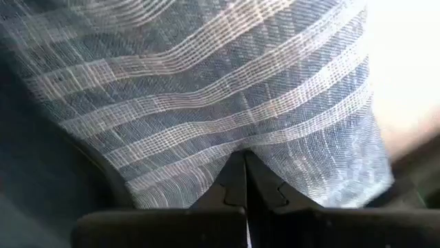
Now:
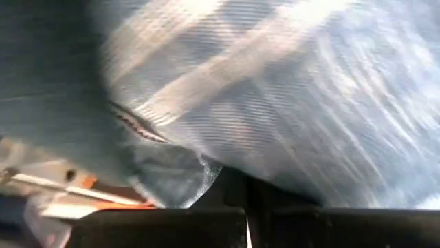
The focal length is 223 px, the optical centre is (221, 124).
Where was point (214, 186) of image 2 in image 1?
on the gripper
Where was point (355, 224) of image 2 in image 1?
on the gripper
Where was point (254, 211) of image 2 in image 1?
on the gripper
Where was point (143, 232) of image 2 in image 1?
on the gripper
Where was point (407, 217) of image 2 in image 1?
on the gripper
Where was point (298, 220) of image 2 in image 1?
on the gripper
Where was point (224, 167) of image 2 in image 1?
on the gripper
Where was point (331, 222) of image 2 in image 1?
on the gripper
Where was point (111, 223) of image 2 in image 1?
on the gripper
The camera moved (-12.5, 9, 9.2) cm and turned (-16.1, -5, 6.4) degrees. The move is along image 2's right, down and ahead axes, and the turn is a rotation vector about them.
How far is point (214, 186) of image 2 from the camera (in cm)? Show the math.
In image 1: it moves with the camera, so can't triangulate
Estimated depth: about 7.0 cm
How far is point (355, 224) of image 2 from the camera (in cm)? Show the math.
In image 1: it moves with the camera, so can't triangulate
Estimated depth: about 3.5 cm
